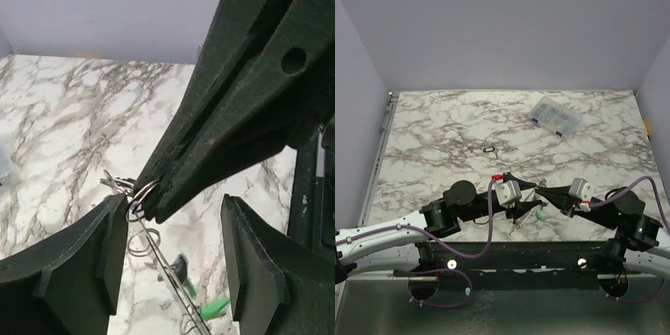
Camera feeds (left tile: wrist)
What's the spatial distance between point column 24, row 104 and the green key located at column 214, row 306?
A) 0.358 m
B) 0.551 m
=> B)
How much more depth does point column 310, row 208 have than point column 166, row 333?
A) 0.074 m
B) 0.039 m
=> A)
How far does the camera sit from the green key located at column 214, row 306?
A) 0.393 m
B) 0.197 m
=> A)
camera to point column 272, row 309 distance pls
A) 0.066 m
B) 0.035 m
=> A)
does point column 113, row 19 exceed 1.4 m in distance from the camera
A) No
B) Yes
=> A)
